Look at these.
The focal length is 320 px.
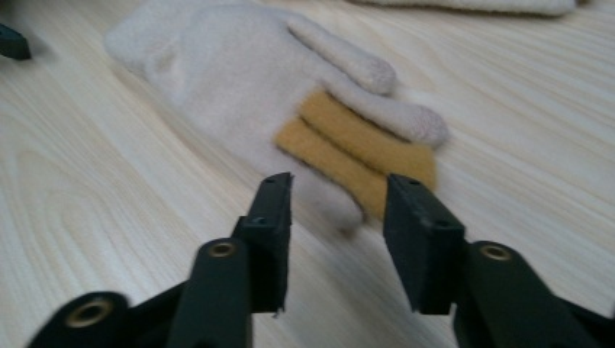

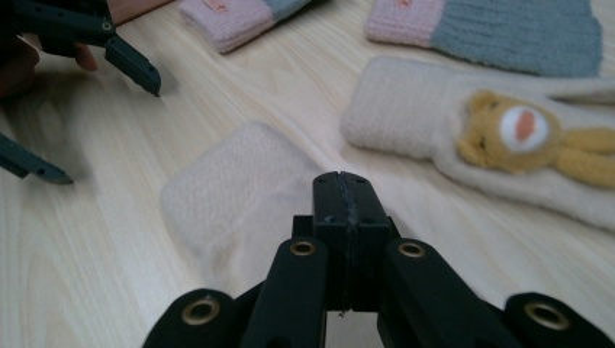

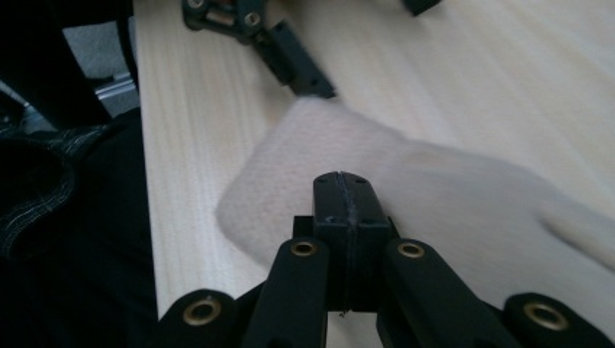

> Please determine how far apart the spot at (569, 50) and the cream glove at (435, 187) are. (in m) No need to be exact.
0.11 meters.
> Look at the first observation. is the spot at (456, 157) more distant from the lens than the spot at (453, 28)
No.
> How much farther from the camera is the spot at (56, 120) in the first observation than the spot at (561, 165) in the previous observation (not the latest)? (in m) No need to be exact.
0.04 meters.
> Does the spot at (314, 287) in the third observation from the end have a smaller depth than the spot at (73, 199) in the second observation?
Yes.
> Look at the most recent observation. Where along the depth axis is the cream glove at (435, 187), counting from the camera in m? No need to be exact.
0.13 meters.
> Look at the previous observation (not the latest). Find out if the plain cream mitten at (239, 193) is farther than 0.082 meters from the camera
Yes.
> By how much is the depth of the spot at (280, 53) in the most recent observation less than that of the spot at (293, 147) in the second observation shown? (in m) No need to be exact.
0.04 meters.
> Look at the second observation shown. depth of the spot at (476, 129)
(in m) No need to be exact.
0.16 meters.
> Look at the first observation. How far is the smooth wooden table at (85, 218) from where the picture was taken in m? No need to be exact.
0.15 meters.
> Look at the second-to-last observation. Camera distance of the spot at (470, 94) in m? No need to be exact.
0.17 meters.
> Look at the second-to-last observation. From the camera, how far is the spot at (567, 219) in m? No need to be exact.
0.15 meters.
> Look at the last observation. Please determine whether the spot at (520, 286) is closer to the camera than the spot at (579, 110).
Yes.
